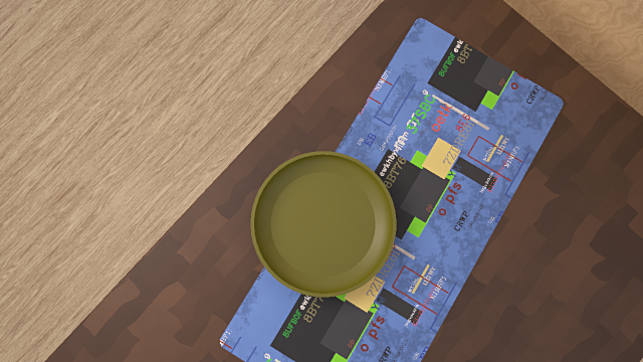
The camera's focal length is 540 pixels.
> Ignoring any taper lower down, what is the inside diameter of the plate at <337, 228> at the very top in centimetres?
18 cm.
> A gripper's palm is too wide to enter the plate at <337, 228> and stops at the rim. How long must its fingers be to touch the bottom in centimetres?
2 cm.
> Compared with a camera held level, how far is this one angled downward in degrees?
82 degrees.
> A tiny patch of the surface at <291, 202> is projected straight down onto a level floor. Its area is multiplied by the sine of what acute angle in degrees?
90 degrees.
